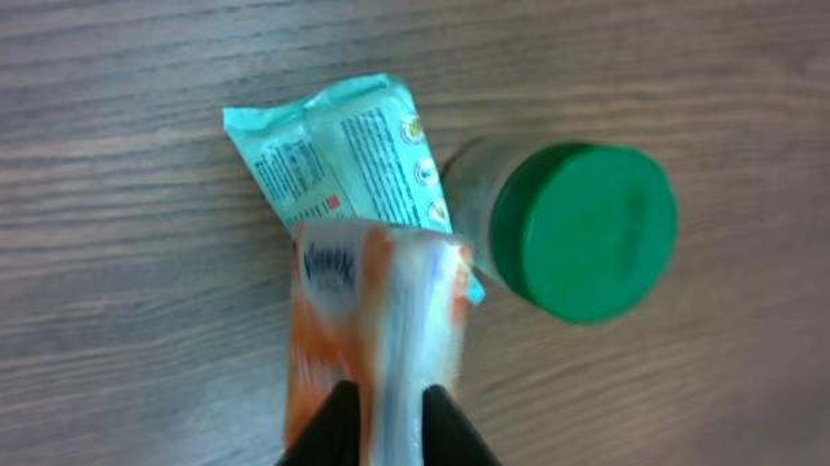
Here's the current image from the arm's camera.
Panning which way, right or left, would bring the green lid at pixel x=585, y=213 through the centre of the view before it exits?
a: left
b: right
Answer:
b
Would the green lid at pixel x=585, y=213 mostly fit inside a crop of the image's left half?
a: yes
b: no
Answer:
b
